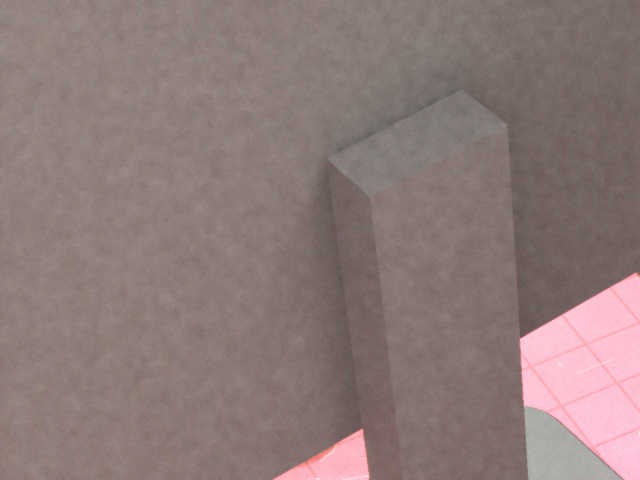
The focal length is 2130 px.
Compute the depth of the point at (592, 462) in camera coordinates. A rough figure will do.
Measured from the camera, the point at (592, 462) is 37 inches away.

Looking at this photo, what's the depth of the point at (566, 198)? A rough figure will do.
The z-distance from the camera to the point at (566, 198) is 31 inches.

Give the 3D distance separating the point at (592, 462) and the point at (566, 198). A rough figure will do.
The distance separating the point at (592, 462) and the point at (566, 198) is roughly 8 inches.

